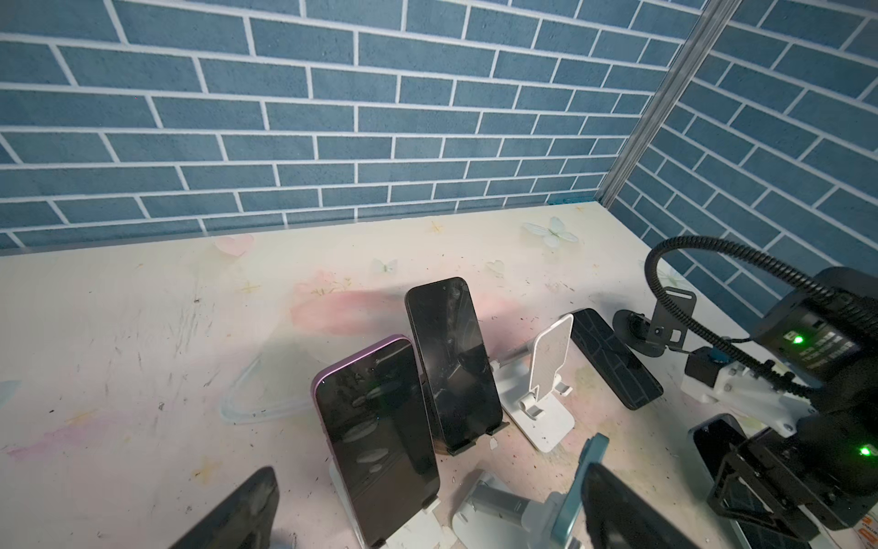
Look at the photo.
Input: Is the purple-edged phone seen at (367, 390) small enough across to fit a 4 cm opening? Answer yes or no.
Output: No.
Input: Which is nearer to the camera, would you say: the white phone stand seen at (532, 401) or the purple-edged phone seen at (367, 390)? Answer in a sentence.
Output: Comparing how far the white phone stand seen at (532, 401) and the purple-edged phone seen at (367, 390) are from the camera, the nearer is the purple-edged phone.
